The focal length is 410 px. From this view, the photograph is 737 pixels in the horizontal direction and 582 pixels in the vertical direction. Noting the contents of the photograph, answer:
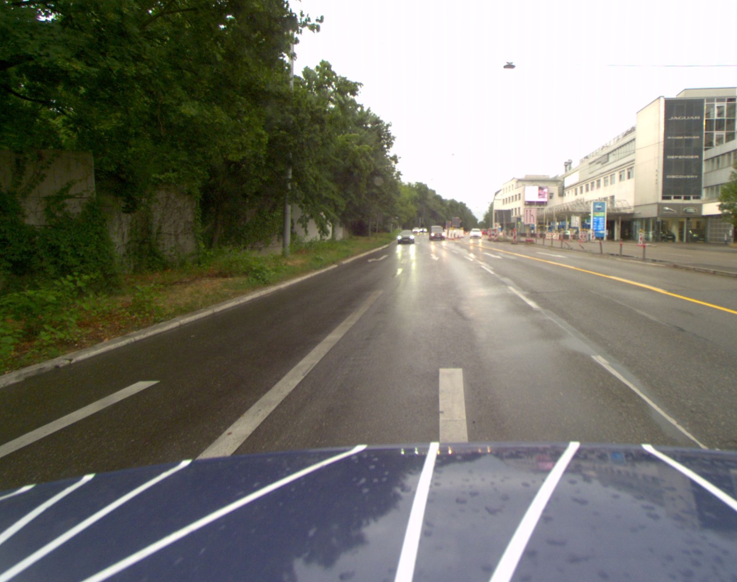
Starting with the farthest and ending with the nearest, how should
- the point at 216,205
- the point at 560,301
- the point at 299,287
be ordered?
the point at 216,205
the point at 299,287
the point at 560,301

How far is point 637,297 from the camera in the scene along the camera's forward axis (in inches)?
341

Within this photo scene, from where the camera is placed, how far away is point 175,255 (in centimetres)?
1438

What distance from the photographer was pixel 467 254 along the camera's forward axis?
78.1 ft

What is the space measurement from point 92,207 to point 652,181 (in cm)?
6050

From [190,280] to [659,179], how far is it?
56.5 meters

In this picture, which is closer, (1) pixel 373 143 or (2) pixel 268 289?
(2) pixel 268 289

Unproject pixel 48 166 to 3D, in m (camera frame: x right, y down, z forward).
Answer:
(-6.34, -2.60, 9.31)

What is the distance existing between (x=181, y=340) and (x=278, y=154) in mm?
10720

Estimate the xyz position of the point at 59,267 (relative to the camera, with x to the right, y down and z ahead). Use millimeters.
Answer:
(-5936, -553, 9312)

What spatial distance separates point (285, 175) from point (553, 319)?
1390 cm

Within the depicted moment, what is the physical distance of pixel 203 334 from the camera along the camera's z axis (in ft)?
26.5

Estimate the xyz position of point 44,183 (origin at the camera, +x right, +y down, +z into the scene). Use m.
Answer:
(-6.39, -2.24, 9.34)

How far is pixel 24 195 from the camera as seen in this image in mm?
9141

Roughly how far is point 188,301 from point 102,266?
5.95 ft

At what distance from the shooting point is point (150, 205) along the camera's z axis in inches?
542

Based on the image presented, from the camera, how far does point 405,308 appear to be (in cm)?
900

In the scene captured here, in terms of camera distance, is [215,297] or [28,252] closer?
[28,252]

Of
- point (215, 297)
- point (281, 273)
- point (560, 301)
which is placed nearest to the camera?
point (560, 301)

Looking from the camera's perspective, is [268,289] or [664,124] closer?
[268,289]

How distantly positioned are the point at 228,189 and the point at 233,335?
32.1ft

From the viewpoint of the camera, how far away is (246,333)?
25.9 feet

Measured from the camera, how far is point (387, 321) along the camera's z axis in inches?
309
